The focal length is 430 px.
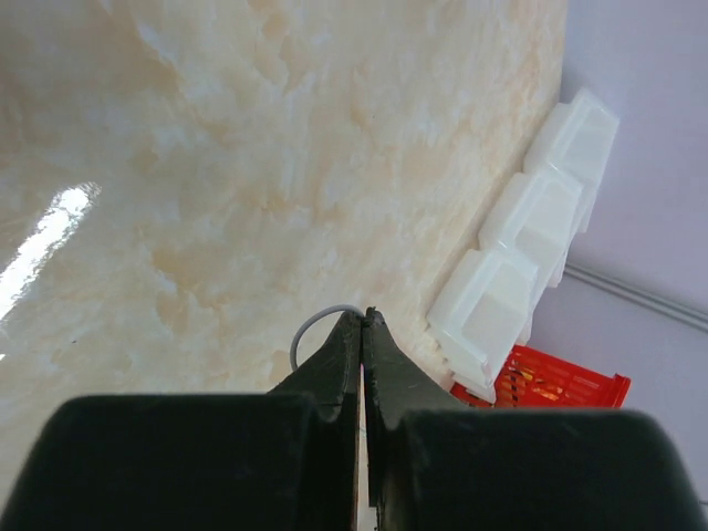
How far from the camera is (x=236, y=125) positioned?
0.613 feet

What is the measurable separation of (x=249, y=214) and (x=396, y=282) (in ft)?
0.67

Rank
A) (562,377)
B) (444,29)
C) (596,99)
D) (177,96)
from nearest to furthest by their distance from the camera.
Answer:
(177,96) < (444,29) < (596,99) < (562,377)

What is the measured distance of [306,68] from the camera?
205 millimetres

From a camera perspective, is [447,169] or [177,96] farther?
[447,169]

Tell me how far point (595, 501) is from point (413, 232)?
0.35 metres

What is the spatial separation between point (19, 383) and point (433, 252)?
348mm

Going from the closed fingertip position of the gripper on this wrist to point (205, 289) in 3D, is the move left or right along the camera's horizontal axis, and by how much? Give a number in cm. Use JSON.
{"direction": "left", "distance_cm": 7.7}

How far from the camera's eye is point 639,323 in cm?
98.6

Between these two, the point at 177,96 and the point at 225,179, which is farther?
the point at 225,179

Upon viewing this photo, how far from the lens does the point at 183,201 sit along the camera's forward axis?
18.1cm

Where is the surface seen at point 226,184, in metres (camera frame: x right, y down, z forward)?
(-0.060, -0.037, 0.195)

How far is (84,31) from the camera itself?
0.424ft

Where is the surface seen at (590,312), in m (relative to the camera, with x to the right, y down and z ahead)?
(0.555, 0.112, 1.034)

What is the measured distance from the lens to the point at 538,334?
1060 mm

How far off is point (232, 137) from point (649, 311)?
1.09 meters

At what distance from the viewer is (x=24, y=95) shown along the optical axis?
0.12 m

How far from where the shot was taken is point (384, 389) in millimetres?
80

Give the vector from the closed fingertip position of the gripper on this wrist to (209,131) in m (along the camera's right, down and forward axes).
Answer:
(-0.063, -0.075, 0.028)

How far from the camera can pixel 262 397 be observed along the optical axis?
0.111 feet

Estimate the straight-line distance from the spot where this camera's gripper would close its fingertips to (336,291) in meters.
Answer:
0.17

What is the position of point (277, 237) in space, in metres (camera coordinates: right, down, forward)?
(-0.045, -0.016, 0.238)

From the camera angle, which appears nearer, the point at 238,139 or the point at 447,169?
the point at 238,139

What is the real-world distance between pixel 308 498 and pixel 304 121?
0.20m

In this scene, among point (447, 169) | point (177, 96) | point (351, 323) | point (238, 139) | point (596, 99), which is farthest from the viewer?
point (596, 99)

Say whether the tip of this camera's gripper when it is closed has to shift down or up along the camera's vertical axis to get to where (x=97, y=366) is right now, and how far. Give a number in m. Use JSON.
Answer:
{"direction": "down", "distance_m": 0.023}

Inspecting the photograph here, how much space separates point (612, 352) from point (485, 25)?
903 millimetres
